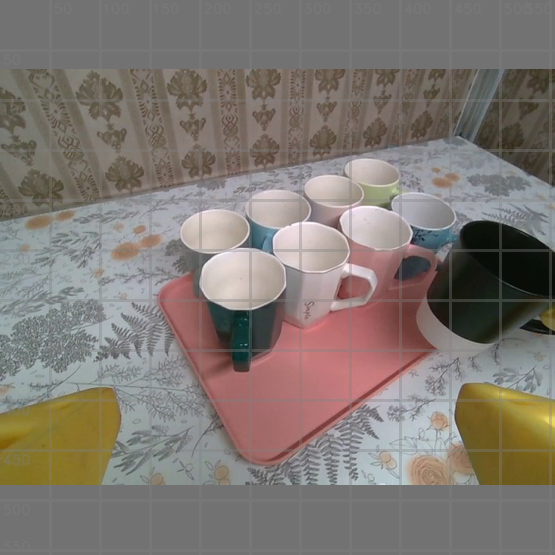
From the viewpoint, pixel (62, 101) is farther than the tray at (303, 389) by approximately 16.1 cm.
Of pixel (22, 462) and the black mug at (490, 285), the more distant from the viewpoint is the black mug at (490, 285).
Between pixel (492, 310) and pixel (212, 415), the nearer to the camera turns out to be pixel (492, 310).
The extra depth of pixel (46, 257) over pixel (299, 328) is 8.3 cm.
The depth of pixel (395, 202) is 44.5 cm.
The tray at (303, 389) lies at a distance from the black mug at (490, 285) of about 20.7 cm.
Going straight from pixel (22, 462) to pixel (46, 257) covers 53.8 cm.
